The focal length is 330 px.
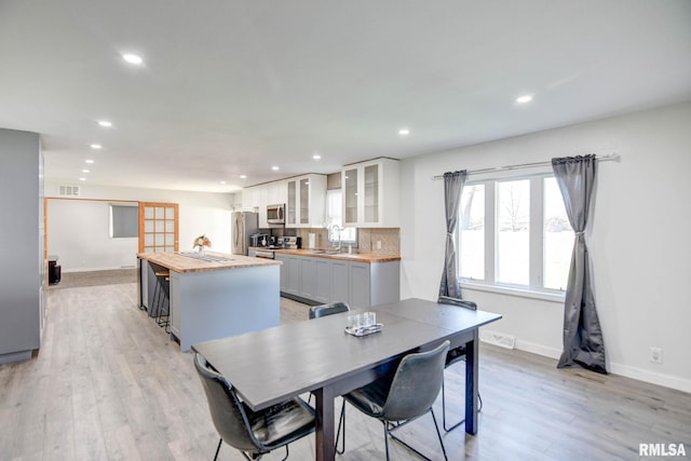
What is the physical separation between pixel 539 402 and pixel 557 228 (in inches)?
71.7

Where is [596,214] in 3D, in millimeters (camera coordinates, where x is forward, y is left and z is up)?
(3232, -2441, 158)

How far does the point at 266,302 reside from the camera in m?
4.34

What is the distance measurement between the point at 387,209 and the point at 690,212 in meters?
3.13

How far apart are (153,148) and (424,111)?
352 cm

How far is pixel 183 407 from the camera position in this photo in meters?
2.56

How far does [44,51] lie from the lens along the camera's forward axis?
1926 millimetres

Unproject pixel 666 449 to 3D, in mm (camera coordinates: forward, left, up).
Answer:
(2082, -2012, -1373)

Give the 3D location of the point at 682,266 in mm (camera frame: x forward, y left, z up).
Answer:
(2816, -2859, -302)

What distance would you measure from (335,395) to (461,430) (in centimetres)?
133

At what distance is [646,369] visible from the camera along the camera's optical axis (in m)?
2.97

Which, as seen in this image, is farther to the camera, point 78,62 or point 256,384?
point 78,62

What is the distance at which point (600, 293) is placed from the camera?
10.5 ft

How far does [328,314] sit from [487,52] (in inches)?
79.6

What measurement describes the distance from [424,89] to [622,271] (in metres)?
2.53

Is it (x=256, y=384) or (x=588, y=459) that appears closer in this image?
(x=256, y=384)

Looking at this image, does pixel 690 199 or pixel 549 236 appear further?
pixel 549 236

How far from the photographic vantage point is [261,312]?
14.1 ft

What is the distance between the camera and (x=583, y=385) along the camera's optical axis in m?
2.90

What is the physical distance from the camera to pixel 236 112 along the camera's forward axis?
3008mm

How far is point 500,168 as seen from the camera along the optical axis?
3.90m

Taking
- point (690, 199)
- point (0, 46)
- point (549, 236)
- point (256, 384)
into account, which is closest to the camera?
point (256, 384)

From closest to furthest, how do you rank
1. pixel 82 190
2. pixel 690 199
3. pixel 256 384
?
1. pixel 256 384
2. pixel 690 199
3. pixel 82 190
